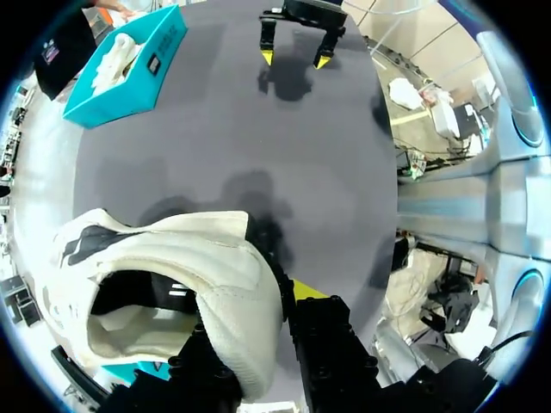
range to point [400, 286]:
128.6 cm
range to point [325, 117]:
38.2 cm
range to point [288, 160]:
37.5 cm
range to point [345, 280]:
39.7 cm
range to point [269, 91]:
36.6 cm
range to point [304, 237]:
38.2 cm
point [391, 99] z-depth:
124.7 cm
